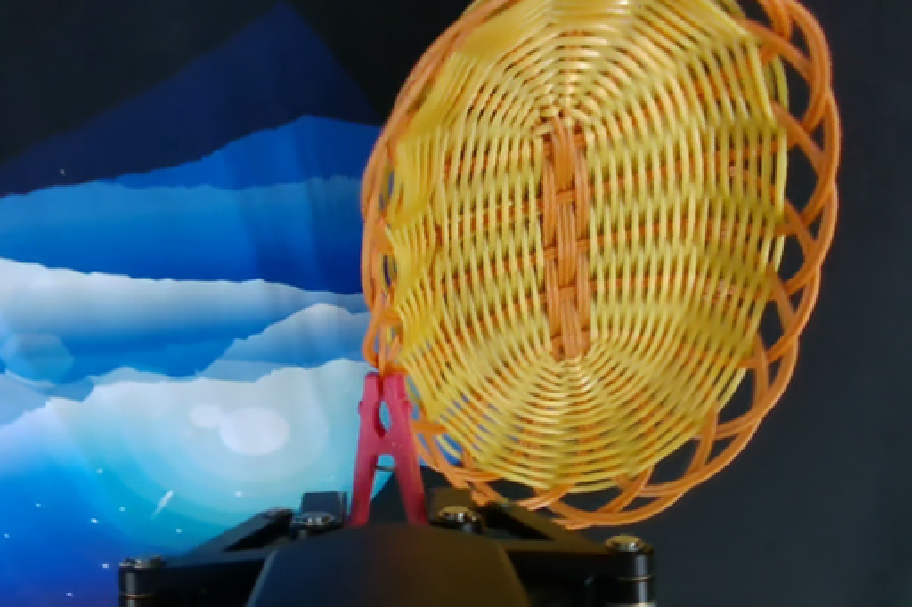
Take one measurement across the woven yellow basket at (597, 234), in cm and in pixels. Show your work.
Real size ≈ 14.5 cm
Edge pixels: (362, 239), (825, 254)
Apparent size = sqrt((825 - 362)^2 + (254 - 239)^2) = 463 px
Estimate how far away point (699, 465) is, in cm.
30.4
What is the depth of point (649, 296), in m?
0.298
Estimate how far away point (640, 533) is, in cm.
40.7
